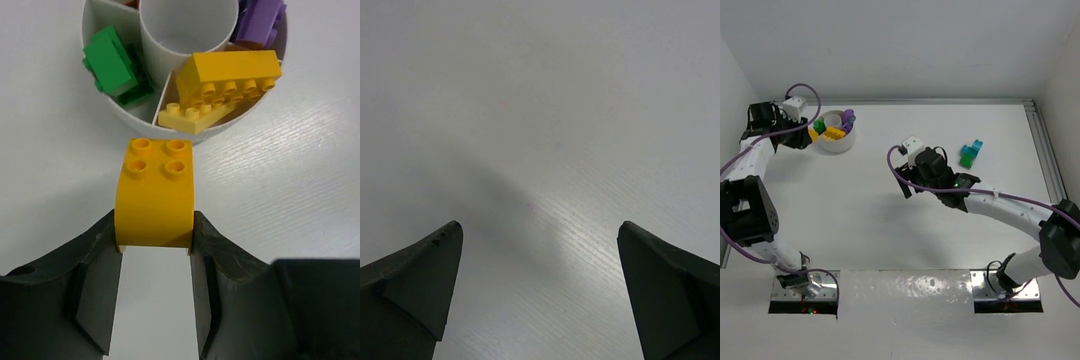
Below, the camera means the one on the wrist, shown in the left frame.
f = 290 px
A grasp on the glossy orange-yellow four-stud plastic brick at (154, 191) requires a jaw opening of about 0.03 metres.
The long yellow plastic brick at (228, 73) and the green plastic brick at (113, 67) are 0.07 metres apart.
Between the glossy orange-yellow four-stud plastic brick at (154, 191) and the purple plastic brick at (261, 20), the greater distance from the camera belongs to the purple plastic brick.
